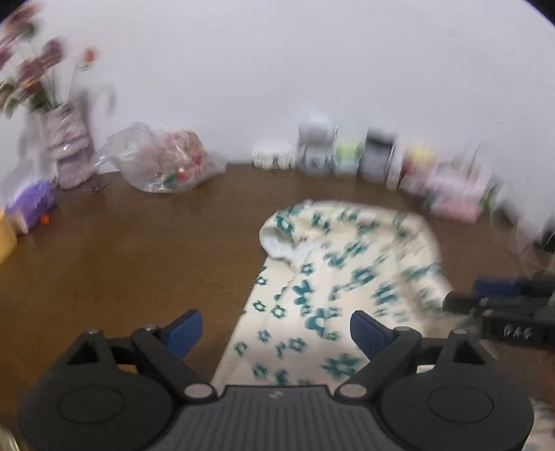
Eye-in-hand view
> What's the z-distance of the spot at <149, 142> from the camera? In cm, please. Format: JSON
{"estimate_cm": 47.0}
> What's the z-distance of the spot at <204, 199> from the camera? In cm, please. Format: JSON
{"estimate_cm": 48.1}
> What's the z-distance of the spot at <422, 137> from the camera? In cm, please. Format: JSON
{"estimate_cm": 58.8}
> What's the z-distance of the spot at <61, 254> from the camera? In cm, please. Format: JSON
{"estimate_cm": 34.1}
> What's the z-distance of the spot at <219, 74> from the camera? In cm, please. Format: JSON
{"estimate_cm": 56.5}
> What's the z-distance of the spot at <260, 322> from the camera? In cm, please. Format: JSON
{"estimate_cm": 25.1}
